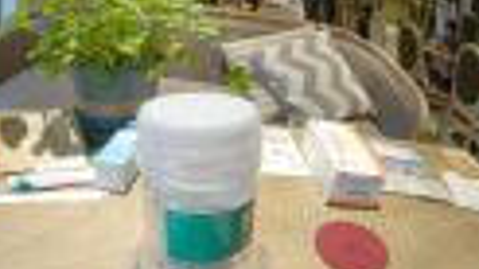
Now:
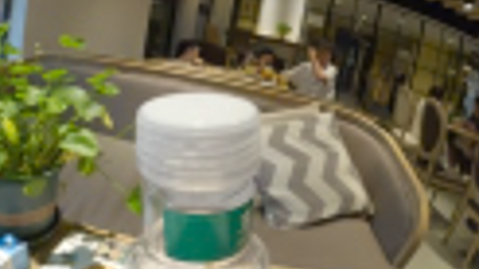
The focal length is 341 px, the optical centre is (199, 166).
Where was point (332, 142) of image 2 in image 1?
[333, 55]
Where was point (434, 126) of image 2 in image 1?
[411, 47]
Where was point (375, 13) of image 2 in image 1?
out of view
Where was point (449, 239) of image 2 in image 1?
hidden
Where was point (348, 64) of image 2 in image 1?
out of view
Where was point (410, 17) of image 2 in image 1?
out of view
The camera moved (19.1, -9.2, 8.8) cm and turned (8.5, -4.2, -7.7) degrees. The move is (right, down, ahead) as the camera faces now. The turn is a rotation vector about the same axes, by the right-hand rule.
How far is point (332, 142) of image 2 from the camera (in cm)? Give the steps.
Same point in image 1: (333, 55)
Lens distortion: too large to triangulate
Estimated depth ~ 115.4 cm
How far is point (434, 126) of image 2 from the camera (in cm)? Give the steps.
Same point in image 1: (411, 47)
Lens distortion: too large to triangulate
Estimated depth ~ 226.7 cm
